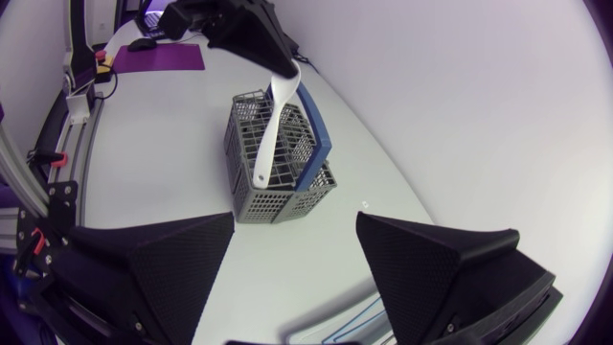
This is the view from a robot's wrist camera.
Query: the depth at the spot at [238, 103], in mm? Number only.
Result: 405
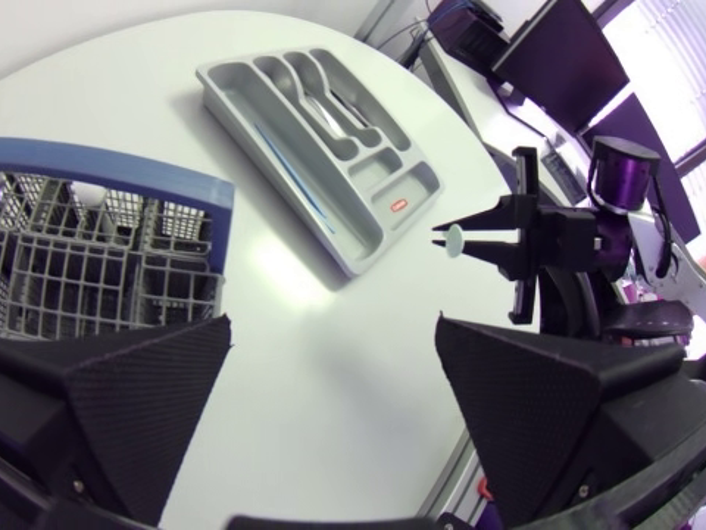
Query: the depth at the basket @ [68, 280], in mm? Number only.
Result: 157
